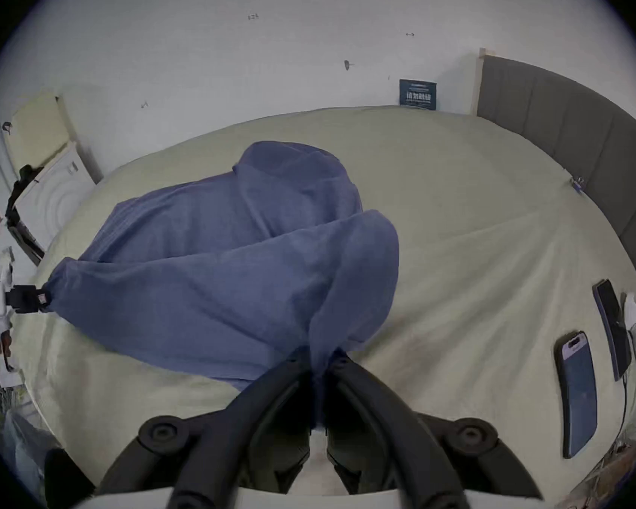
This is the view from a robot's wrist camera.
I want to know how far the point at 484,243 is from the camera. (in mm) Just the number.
210
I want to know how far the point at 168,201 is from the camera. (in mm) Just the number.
291
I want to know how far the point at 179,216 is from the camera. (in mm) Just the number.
267
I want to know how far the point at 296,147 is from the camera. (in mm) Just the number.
310
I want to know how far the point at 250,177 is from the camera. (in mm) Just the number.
277
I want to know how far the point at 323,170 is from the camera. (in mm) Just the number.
273
